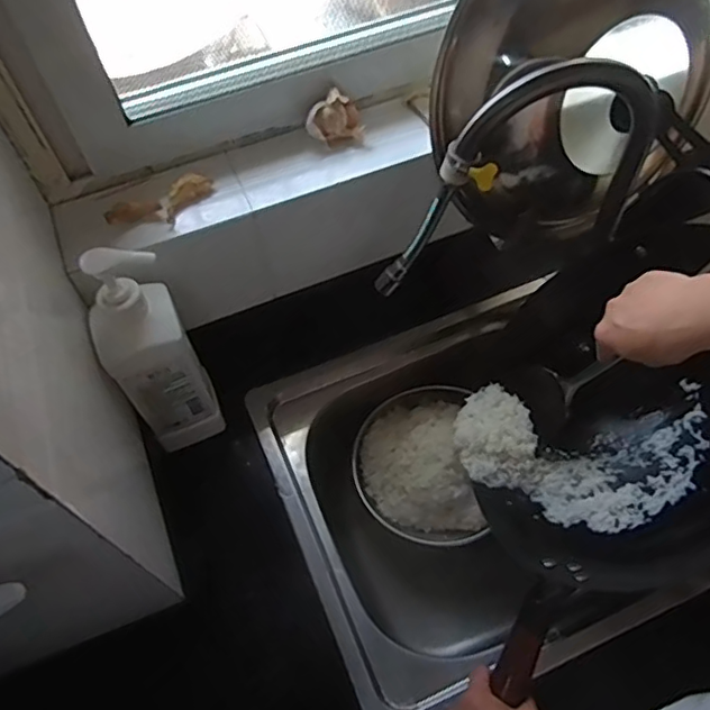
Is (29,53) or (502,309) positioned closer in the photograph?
(29,53)

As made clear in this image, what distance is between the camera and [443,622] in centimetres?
80.3

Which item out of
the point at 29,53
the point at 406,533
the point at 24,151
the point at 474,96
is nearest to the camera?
the point at 29,53

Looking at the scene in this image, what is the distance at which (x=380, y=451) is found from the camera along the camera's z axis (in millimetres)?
814

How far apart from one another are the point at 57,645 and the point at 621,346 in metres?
0.563

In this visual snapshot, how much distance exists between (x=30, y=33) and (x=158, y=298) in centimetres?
24.0

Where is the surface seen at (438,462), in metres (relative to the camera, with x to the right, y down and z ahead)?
(0.101, 0.129, 0.763)

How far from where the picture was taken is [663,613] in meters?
0.650

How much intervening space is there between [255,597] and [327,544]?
93mm

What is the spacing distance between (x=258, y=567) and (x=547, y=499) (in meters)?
0.318

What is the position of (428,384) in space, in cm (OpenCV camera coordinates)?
(9.7, 3.9, 83.6)

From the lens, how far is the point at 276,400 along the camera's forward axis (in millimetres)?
767

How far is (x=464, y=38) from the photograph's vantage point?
615 millimetres

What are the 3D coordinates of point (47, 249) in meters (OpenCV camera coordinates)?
(-0.293, -0.100, 0.605)

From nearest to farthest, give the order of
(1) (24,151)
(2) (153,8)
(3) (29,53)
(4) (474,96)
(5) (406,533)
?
(3) (29,53), (1) (24,151), (4) (474,96), (5) (406,533), (2) (153,8)

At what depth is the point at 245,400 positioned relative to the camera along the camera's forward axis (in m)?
0.770

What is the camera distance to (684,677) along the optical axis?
0.627 meters

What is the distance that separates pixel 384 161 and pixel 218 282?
0.733ft

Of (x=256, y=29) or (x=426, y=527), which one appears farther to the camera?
(x=256, y=29)

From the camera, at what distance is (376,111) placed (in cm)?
70.9

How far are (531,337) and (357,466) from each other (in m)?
0.275

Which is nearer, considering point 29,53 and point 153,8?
point 29,53

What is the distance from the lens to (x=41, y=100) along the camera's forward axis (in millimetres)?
572
